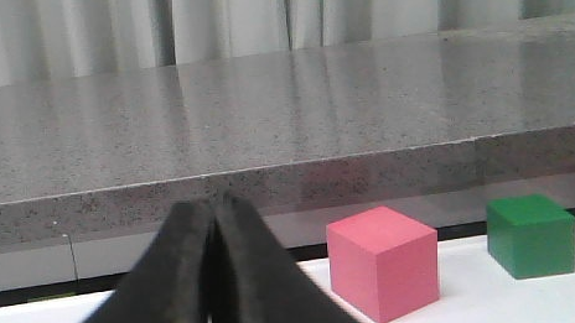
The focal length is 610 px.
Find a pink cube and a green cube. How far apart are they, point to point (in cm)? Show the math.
Pink cube: at (383, 262), depth ≈ 45.4 cm
Green cube: at (532, 234), depth ≈ 49.0 cm
Offset in the image plane ≈ 12.9 cm
Depth offset = 49.0 - 45.4 = 3.6 cm
Total distance = √(offset in the image plane² + depth offset²) = √(12.9² + 3.6²) = 13.4 cm
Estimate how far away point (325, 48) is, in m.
1.156
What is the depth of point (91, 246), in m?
0.564
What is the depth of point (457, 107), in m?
0.660
